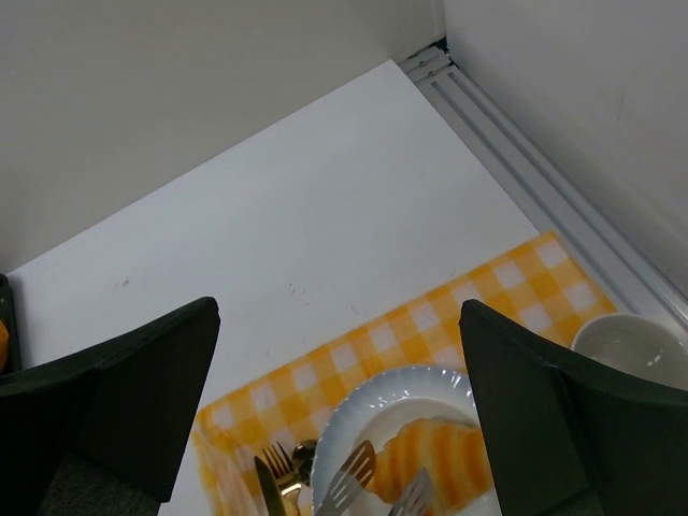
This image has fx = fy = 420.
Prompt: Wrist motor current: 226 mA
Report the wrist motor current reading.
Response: The wrist motor current is 226 mA.

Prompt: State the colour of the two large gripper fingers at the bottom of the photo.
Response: Black

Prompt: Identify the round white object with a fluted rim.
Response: A plate

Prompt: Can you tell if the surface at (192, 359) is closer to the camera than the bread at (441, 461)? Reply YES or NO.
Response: YES

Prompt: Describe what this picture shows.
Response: A gripper's black fingers reach over a white table with a yellow and white checked cloth, where a plate holding a bread-like pastry sits near some cutlery and a white cup or bowl.

